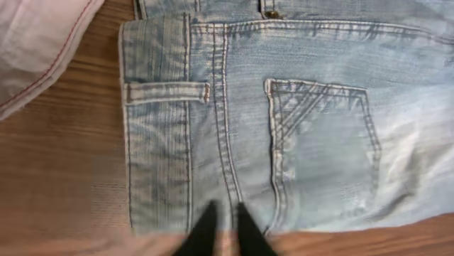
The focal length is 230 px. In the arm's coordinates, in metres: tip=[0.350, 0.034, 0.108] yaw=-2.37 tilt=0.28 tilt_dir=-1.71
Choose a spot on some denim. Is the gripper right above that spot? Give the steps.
Denim: pixel (311, 121)
Spot straight below the gripper: (198, 132)
Gap right in the picture ~ 0.109 m
Gap up in the picture ~ 0.004 m
Picture right, in the arm's axes = (cos(yaw), sin(yaw)) = (cos(-2.37), sin(-2.37)) = (-0.717, -0.697)
Picture up, in the arm's axes = (-sin(yaw), cos(yaw)) = (0.697, -0.717)
Move = gap right * picture right + gap up * picture up = 0.109 * (-0.717, -0.697) + 0.004 * (0.697, -0.717) = (-0.075, -0.079) m
Target = tip + move = (0.350, 0.034) + (-0.075, -0.079) = (0.275, -0.045) m
Distance to move = sqrt((-0.075)**2 + (-0.079)**2) = 0.109 m
Lined up (within 0.02 m)? 0.109 >= 0.02, so no
